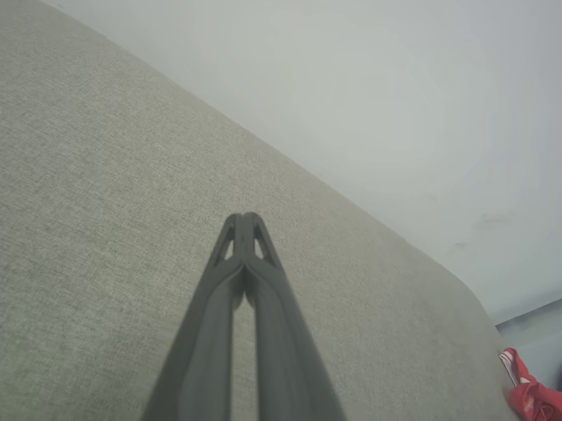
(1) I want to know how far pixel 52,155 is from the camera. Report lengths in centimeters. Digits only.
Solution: 19.7
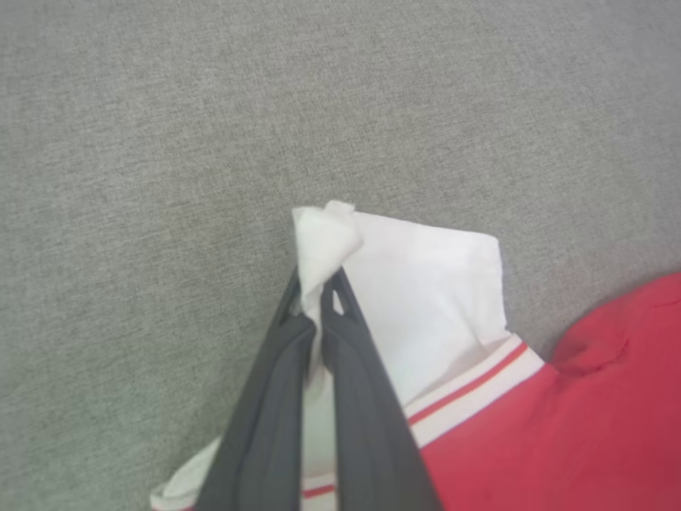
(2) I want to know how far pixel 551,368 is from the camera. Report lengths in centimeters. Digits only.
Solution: 16.5
